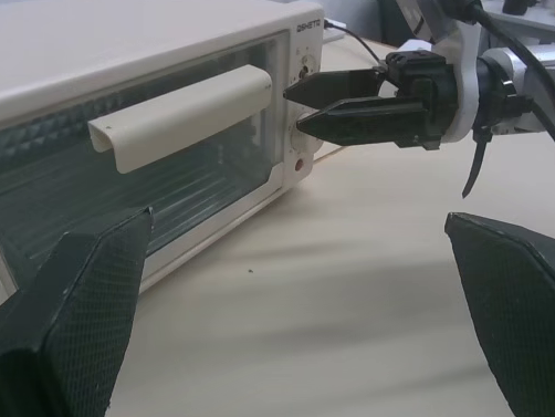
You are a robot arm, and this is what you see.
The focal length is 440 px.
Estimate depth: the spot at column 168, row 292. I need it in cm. About 33.3 centimeters.
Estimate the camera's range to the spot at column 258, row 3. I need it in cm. Somewhere near 32.6 centimeters.
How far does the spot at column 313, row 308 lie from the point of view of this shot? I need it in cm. Around 32.8 centimeters.
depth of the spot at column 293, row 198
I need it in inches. 17.1 inches or so.
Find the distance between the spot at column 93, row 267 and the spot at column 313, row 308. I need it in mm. That's roughly 272 millimeters.
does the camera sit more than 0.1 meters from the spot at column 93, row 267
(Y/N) N
